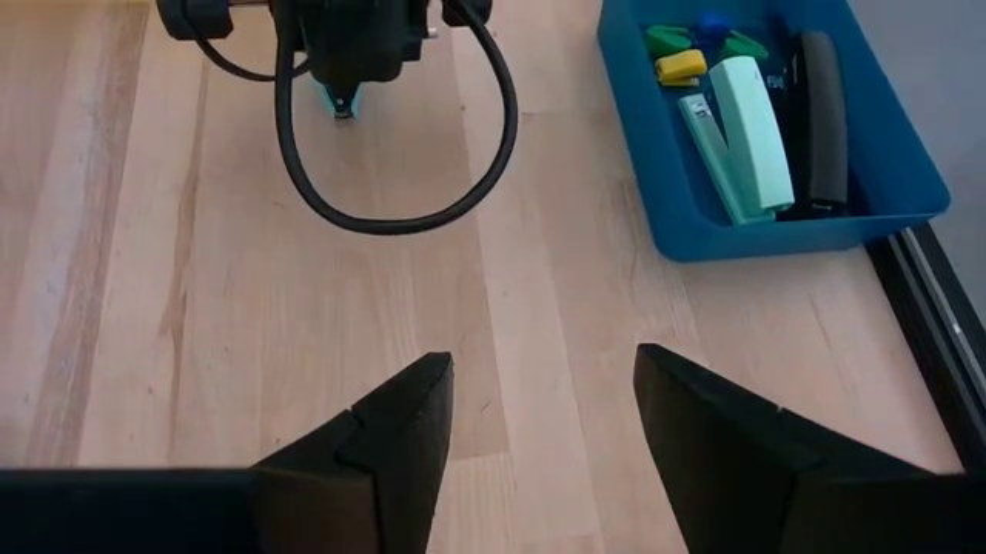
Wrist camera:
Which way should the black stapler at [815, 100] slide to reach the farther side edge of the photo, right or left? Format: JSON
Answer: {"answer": "left"}
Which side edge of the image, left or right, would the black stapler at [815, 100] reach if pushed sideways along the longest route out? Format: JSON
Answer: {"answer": "left"}
